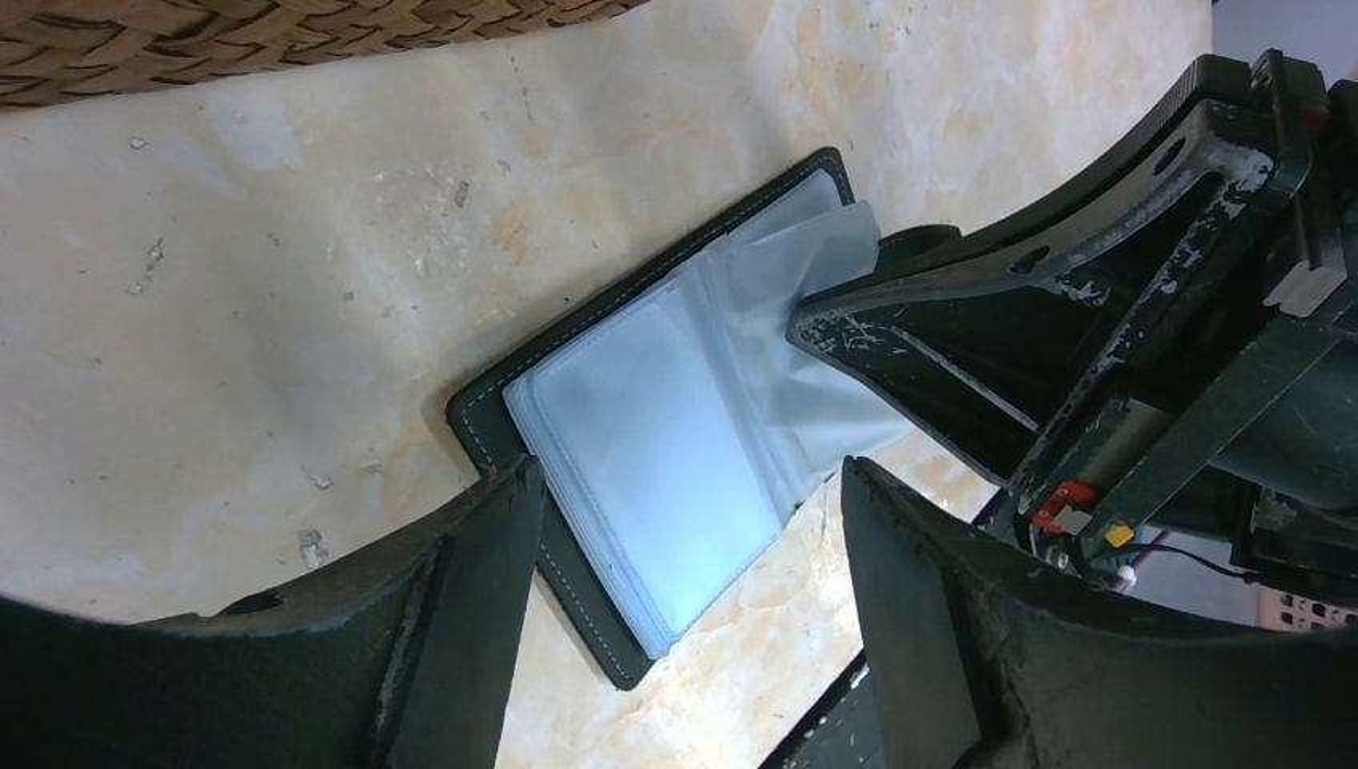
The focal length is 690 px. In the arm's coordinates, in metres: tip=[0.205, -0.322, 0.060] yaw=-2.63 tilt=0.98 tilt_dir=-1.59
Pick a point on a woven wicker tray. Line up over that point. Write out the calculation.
Woven wicker tray: at (82, 47)
Going straight down, the gripper lands at: (593, 448)
Error right in the image ≈ -0.097 m
Error up in the image ≈ 0.068 m
Image right, in the arm's axes = (cos(yaw), sin(yaw)) = (cos(-2.63), sin(-2.63)) = (-0.872, -0.490)
Image up, in the arm's axes = (-sin(yaw), cos(yaw)) = (0.490, -0.872)
Move = error right × image right + error up × image up = -0.097 × (-0.872, -0.490) + 0.068 × (0.490, -0.872) = (0.118, -0.012) m
New position = tip + move = (0.205, -0.322) + (0.118, -0.012) = (0.323, -0.334) m
Length of the move = √(0.118² + (-0.012)²) = 0.119 m
Lined up to begin with (within 0.02 m)? 0.119 ≥ 0.02, so no
